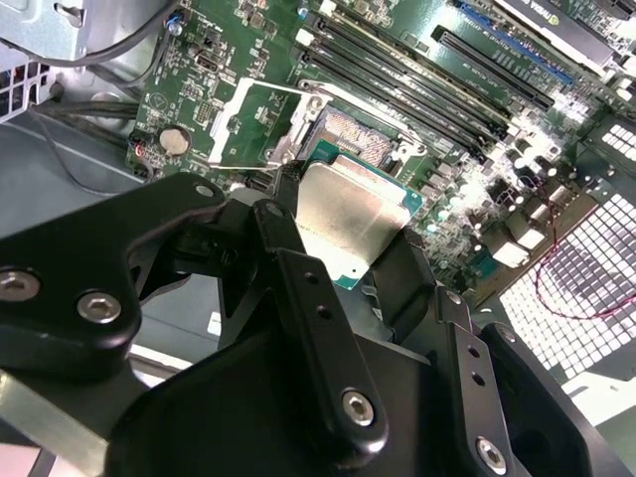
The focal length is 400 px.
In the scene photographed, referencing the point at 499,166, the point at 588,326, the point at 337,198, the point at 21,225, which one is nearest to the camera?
the point at 337,198

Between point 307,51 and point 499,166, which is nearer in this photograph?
point 307,51

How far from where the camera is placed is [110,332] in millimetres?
60

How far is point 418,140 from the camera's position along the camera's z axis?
28.0cm

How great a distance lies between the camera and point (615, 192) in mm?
260

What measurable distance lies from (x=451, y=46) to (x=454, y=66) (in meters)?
0.017

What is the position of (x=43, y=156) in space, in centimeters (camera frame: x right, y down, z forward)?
(-18.9, -5.5, 26.9)

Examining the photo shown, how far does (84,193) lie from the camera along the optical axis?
26.2 centimetres

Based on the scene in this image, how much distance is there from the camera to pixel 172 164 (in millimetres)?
299

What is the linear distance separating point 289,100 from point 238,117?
0.038m

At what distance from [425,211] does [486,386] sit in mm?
241

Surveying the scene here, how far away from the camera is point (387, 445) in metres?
0.068

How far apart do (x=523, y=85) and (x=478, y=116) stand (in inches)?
1.23

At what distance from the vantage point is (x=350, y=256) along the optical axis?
157 millimetres

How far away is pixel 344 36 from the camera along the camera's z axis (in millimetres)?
239

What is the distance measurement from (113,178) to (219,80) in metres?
0.106

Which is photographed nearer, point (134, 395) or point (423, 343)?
point (134, 395)

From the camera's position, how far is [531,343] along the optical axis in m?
0.272

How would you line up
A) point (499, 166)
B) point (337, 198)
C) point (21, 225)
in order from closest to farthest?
1. point (337, 198)
2. point (21, 225)
3. point (499, 166)

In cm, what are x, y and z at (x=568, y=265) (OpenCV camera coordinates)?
(17.5, 2.1, 27.1)

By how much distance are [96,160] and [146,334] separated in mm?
159

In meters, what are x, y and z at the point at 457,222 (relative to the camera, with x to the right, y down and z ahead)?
(0.115, -0.011, 0.320)

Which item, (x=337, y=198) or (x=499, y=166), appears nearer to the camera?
(x=337, y=198)
